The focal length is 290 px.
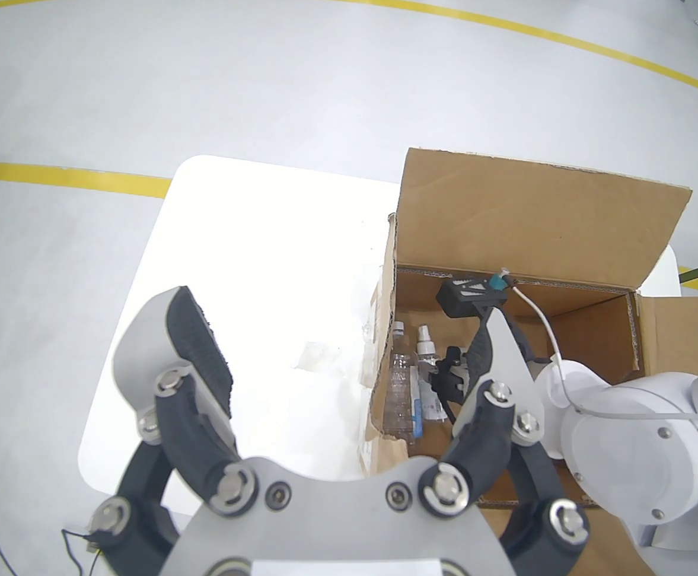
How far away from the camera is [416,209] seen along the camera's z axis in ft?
0.947

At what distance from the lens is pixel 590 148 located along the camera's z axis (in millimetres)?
1360

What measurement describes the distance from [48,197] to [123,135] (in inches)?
17.03

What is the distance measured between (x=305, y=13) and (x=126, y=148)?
47.95 inches

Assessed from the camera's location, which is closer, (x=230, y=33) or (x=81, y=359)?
(x=81, y=359)

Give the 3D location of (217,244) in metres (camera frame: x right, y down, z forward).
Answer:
(-0.229, -0.077, 0.490)

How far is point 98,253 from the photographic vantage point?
1.096m

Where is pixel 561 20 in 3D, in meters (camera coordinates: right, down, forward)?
(1.332, -1.675, 1.640)

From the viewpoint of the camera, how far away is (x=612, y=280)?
1.050 ft

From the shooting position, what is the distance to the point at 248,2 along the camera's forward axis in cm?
154.4

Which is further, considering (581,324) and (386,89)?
(386,89)

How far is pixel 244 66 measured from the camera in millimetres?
1401

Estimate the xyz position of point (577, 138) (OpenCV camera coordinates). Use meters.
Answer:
(1.139, -0.745, 1.372)

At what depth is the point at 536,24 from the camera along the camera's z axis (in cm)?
160.7

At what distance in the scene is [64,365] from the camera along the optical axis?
3.186ft

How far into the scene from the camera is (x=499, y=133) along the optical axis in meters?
1.351

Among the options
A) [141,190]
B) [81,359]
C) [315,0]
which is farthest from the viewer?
[315,0]

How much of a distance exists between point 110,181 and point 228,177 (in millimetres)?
1095

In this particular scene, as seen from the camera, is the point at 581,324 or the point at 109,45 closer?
the point at 581,324

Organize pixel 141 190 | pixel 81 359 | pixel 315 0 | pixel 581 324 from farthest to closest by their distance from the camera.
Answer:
pixel 315 0, pixel 141 190, pixel 81 359, pixel 581 324

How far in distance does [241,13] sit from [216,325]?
6.468 feet

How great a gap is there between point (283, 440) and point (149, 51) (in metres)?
2.054

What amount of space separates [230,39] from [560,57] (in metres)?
1.840
